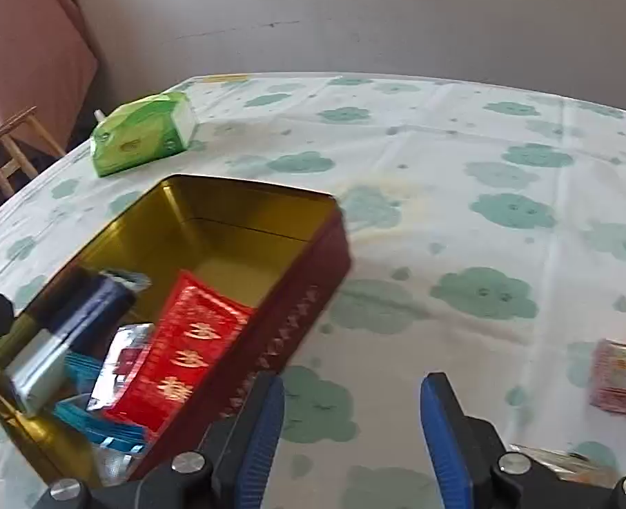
Estimate the real-world distance between the spot at pixel 308,282 and the spot at pixel 118,81. (in cm) A rough figure will do. Don't use digits.
two hundred thirty-four centimetres

Is the spot at pixel 118,81 nearer to the point the photo was taken from than the spot at pixel 308,282?
no

Quick sanity check: the spot at pixel 100,338 more than 10 centimetres out from the camera?
yes

Is the spot at pixel 203,21 nearer than 300 centimetres to the camera or not?
yes

Tell me the distance from the viewpoint to the spot at pixel 97,35. (in cm) A rough figure will do. Don't use digits.
one hundred ninety-two centimetres

The spot at pixel 407,459 — depth in cm? A rough figure will do. Don't use digits.
eighteen centimetres

